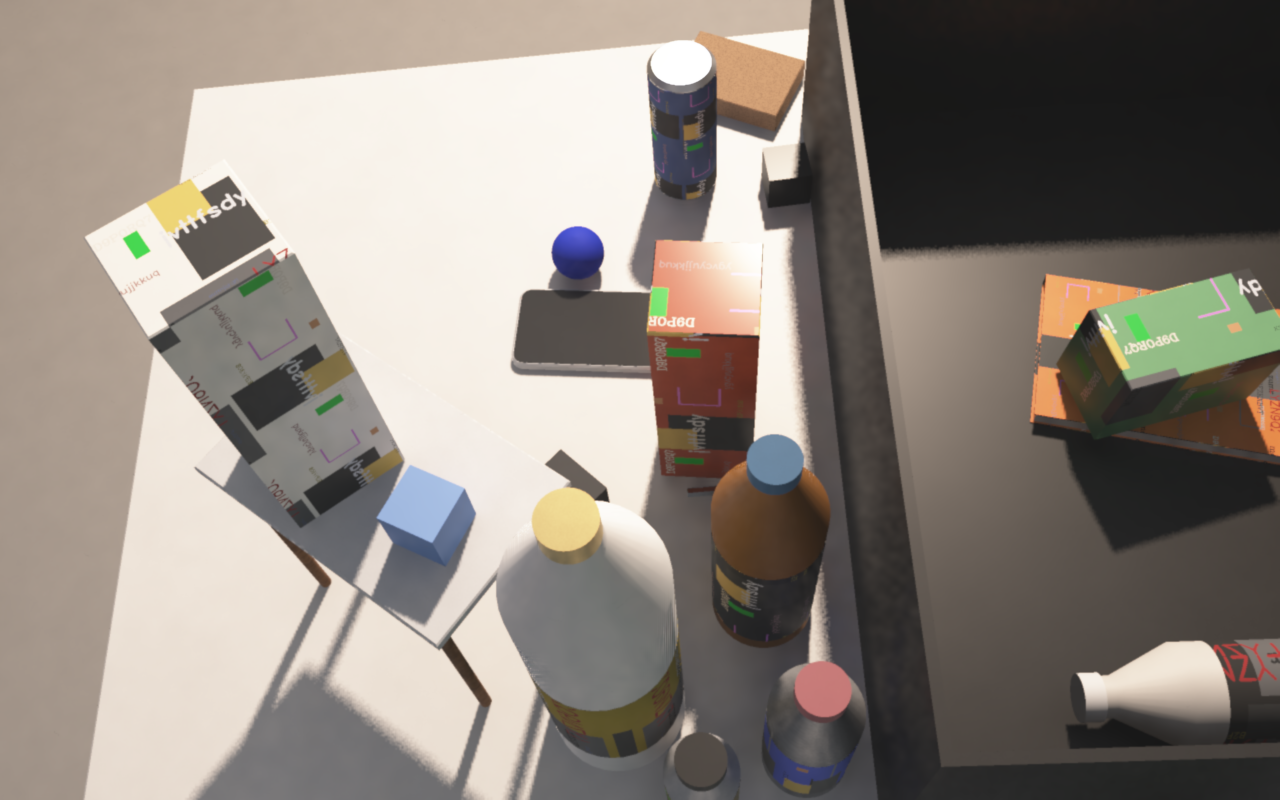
### How far from the camera would you say the block at pixel (x=786, y=175) is in centimetres? Reply in plain English.
I'd say 94.1 cm.

### Ranking the box at pixel (x=249, y=339) and the bottle at pixel (x=1191, y=693) by distance from the camera, which comes out farther? Reply in plain English.
I think the bottle.

### closer to camera: pixel (x=698, y=20) or pixel (x=687, y=558)? Reply in plain English.
Pixel (x=687, y=558), I think.

### Please determine how far apart pixel (x=1145, y=90) and the box at pixel (x=249, y=339) are. Use centimetres. Reply in plain English.
About 80.4 cm apart.

